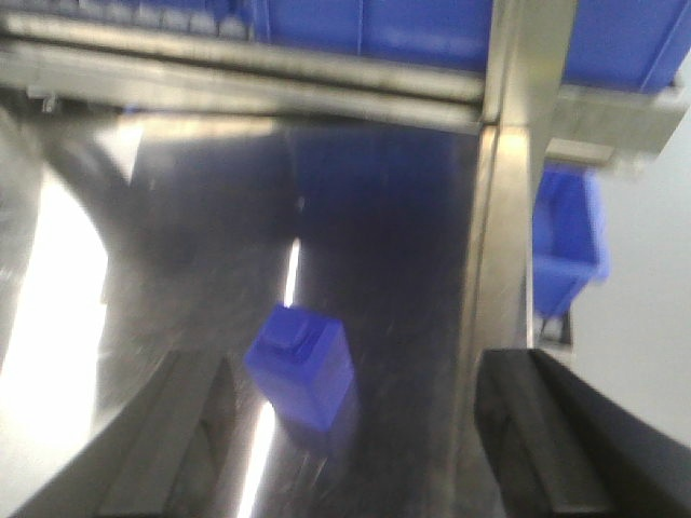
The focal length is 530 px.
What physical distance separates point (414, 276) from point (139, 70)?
0.372 meters

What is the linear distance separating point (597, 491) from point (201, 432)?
0.061 m

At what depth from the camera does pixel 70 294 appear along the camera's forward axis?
1.393 feet

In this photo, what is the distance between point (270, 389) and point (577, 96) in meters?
0.412

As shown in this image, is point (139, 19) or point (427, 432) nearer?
point (427, 432)

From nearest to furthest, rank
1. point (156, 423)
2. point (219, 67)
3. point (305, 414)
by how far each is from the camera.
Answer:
point (156, 423)
point (305, 414)
point (219, 67)

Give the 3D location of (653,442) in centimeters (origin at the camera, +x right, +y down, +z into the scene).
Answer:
(4.3, 2.9, 7.5)

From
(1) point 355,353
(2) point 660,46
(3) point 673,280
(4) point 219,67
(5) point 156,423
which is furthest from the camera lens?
(3) point 673,280

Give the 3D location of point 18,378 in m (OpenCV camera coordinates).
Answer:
(-0.233, 0.099, 0.380)

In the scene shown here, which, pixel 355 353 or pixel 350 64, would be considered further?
pixel 350 64

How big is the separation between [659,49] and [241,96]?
1.345 feet

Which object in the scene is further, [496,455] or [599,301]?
[599,301]

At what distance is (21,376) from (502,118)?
17.95 inches

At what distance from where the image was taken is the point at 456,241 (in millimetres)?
428

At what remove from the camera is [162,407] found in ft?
0.295

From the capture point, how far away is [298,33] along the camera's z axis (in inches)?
21.98

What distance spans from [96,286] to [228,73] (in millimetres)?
267

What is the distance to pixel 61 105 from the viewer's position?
23.76 inches

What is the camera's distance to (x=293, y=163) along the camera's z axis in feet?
1.669

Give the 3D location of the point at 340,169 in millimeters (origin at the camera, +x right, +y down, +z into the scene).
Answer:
(-5, -66, 498)

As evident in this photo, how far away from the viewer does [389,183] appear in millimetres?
480

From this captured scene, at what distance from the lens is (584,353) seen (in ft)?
4.132

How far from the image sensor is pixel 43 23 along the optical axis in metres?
0.574
